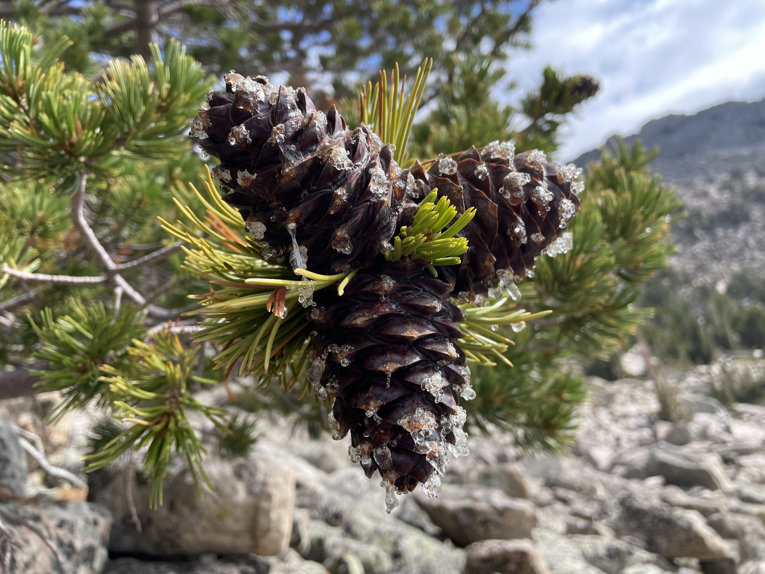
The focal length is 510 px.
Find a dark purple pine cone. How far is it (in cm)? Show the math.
Pixel: (393, 373)
Endpoints: (375, 265), (412, 490)
Apparent span = sqrt((412 - 375)**2 + (490 - 265)**2) = 228 px
Actual span ~ 7.8 cm
Depth = focal length * actual span / apparent span = 510 * 7.8 / 228 = 17.4 cm
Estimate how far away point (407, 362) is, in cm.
17.0
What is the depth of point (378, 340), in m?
0.176
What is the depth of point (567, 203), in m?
0.200
